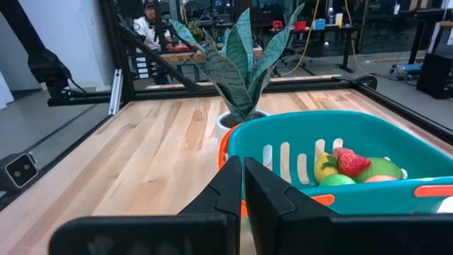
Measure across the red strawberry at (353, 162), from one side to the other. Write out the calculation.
Actual span ≈ 2.6 cm
Edge pixels: (348, 175), (357, 155)
Apparent span = √((357 − 348)² + (175 − 155)²) = 22 px
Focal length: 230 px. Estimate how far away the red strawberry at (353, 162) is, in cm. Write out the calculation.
Distance = focal length × actual span / apparent span = 230 × 2.6 / 22 = 27.2 cm
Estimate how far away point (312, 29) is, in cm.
309.0
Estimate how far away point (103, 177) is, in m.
0.39
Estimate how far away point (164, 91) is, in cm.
76.1
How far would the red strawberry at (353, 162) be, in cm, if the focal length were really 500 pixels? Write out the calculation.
Distance = focal length × actual span / apparent span = 500 × 2.6 / 22 = 59.1 cm
